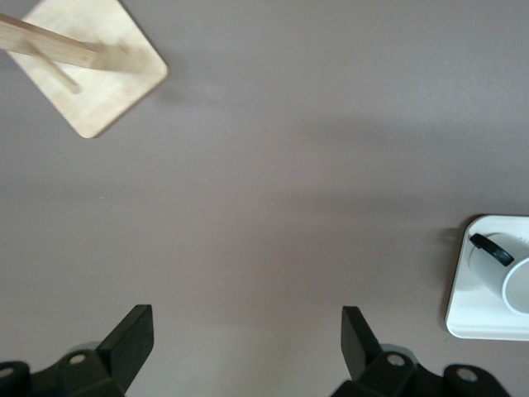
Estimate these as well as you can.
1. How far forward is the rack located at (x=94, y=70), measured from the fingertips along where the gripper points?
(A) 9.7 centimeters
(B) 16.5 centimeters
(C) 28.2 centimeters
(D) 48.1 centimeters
C
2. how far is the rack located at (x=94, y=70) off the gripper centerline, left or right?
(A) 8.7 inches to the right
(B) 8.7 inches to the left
B
